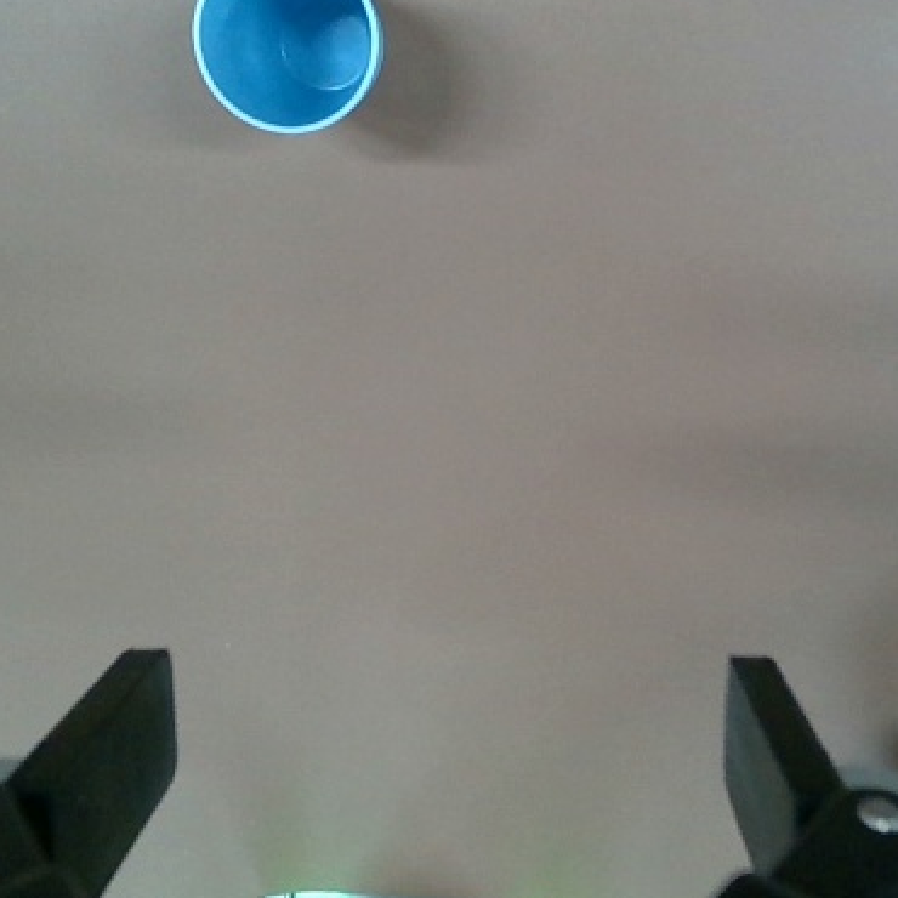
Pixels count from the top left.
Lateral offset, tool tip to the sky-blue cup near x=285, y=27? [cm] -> Left by 11.0cm
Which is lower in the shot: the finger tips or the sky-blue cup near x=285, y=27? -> The finger tips
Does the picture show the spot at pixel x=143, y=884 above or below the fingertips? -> Below
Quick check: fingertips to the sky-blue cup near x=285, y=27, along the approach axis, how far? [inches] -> Roughly 14.0in
